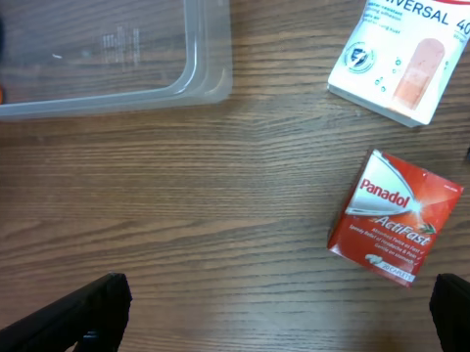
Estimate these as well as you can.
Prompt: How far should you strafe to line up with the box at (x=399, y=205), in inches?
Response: right by 3.6 in

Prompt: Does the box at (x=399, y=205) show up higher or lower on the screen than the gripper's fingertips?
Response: higher

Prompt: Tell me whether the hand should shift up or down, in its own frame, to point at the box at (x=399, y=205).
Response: down

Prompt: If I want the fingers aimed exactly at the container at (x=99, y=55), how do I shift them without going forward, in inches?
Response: left by 6.9 in, up by 2.0 in

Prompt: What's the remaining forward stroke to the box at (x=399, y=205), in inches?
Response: 5.3 in

